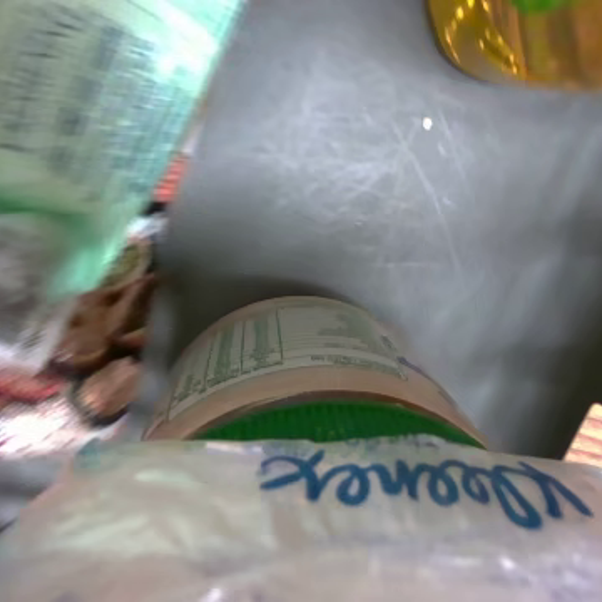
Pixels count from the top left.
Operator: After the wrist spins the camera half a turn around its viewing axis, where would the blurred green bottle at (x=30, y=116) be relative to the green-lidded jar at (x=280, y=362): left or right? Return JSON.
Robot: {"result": "right"}
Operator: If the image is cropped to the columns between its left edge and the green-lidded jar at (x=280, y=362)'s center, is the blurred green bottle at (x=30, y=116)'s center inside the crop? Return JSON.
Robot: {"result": "yes"}
